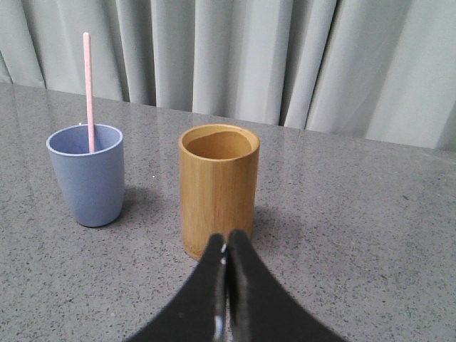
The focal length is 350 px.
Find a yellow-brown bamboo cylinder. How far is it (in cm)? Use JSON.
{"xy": [219, 152], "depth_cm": 38.9}
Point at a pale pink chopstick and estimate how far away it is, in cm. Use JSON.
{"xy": [87, 63], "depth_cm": 41.5}
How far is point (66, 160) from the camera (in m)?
0.357
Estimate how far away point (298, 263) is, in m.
0.381
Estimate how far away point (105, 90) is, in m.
0.786
